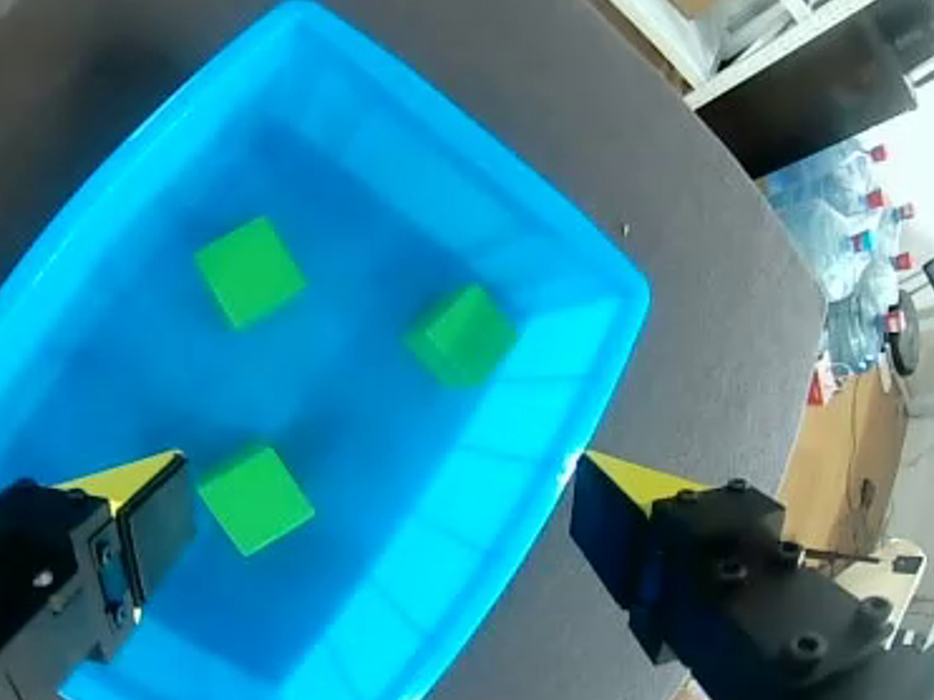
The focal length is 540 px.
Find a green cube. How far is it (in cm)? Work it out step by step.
Location: (247, 268)
Endpoints: (229, 235), (271, 310)
Apparent span = √((271 − 229)² + (310 − 235)²) = 86 px
Actual span ≈ 2.9 cm
Distance from the camera = focal length × actual span / apparent span = 540 × 2.9 / 86 = 18.2 cm
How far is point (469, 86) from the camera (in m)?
0.259
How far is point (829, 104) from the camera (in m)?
1.067
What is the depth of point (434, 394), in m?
0.214
